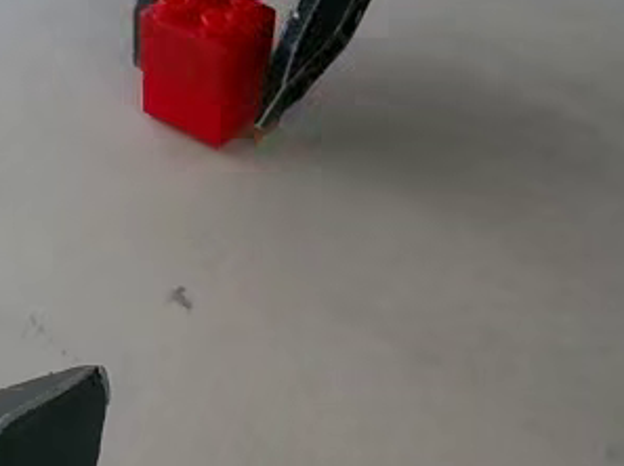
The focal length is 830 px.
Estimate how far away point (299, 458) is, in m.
0.202
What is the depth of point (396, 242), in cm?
25.5
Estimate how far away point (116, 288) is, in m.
0.230
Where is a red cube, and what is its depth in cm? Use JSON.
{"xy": [206, 34], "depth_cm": 25.1}
